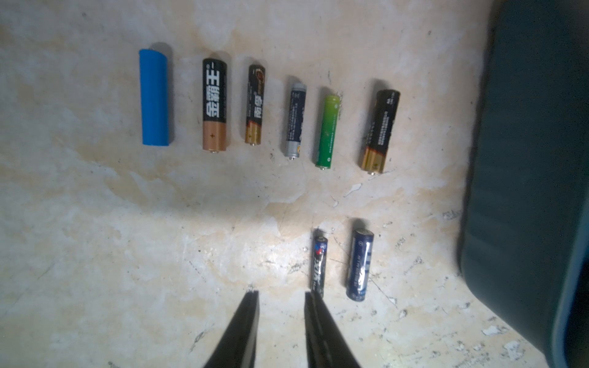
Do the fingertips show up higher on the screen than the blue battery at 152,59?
no

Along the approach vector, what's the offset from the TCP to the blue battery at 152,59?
3 inches

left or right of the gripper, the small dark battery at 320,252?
right

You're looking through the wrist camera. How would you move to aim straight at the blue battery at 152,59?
left: 3 inches, up: 4 inches

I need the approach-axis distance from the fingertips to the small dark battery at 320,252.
2 inches

